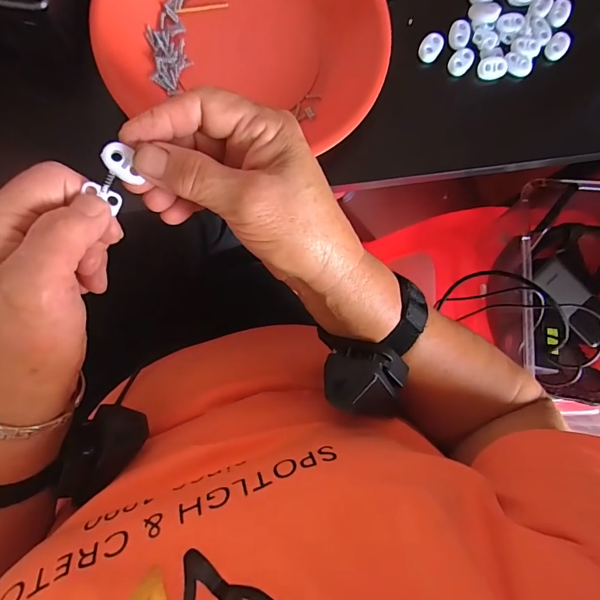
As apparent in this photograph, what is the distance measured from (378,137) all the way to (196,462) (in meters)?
0.277

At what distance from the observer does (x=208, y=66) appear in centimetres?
29.2

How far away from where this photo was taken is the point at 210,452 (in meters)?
0.234

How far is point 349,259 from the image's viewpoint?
0.220 metres

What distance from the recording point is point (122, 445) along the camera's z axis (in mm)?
239

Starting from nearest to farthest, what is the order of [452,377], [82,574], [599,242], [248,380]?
[82,574]
[452,377]
[248,380]
[599,242]

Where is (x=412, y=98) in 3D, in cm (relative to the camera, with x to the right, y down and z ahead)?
(9.0, -16.1, 32.6)

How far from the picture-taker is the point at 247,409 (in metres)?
0.272

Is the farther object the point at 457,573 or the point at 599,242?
the point at 599,242

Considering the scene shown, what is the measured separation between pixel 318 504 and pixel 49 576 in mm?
121

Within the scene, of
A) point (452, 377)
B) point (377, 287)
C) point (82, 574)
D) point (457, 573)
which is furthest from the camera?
point (452, 377)

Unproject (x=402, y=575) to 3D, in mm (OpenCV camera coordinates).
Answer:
(39, 107, 158)

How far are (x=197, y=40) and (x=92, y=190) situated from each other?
0.166 meters

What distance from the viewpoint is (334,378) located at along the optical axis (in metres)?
0.235

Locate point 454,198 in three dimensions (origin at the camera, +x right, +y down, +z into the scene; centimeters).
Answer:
(41.2, -27.0, 108.7)

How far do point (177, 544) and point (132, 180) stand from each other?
0.172 meters

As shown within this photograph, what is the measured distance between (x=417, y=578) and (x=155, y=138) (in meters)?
0.222

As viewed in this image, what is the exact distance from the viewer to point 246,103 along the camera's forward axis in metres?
0.201

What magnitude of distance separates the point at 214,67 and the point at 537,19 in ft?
0.827

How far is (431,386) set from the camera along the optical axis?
0.909ft

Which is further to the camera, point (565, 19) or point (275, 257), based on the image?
point (565, 19)

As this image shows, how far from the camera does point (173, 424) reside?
26.8 centimetres

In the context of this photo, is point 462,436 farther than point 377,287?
Yes
